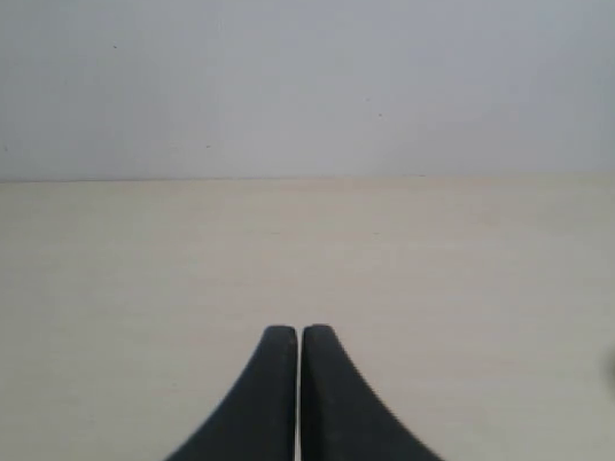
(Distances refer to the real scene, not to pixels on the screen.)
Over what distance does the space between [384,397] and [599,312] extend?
20.0cm

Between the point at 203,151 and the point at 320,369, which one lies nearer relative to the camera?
the point at 320,369

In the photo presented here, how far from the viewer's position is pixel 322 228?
0.575 metres

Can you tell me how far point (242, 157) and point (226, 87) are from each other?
0.287ft

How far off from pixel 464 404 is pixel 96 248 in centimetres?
36.2

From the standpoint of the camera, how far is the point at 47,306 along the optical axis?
466 mm

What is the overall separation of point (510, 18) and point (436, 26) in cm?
7.8

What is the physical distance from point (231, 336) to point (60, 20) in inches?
15.47

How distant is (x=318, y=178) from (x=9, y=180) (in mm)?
374

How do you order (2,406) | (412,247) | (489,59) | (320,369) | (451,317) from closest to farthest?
(320,369) < (2,406) < (451,317) < (412,247) < (489,59)

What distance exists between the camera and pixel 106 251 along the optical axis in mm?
541

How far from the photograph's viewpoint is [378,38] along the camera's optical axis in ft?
1.996

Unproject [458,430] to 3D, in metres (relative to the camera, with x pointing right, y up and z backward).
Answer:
(0.092, -0.122, -0.354)

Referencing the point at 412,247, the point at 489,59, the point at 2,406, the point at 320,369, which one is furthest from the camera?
the point at 489,59

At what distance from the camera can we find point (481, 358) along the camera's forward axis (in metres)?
0.409

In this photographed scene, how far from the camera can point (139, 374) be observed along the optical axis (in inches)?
15.64

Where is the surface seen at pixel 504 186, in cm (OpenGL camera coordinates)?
(22.8, 5.2, -66.2)

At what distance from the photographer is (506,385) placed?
1.270 ft

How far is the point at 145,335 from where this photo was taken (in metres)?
0.434

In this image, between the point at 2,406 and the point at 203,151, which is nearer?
the point at 2,406

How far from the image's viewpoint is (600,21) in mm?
609

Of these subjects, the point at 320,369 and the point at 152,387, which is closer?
the point at 320,369

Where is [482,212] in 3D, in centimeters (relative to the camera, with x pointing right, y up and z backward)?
(18.5, 1.9, -60.5)
